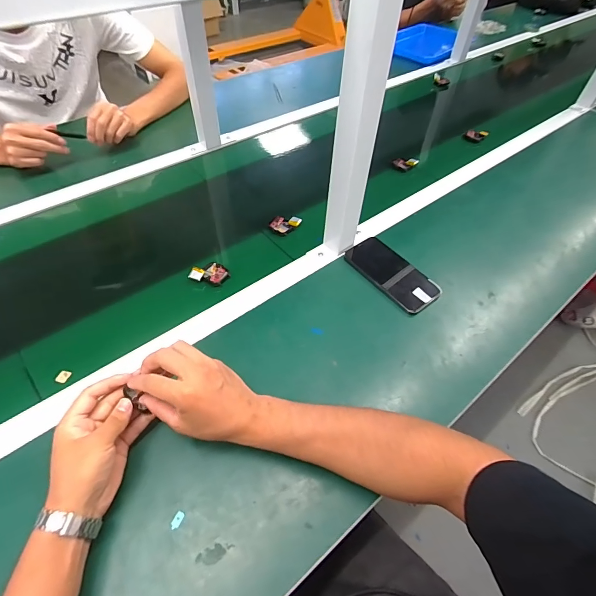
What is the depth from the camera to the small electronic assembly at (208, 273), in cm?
58.4
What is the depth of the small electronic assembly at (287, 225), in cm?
66.4
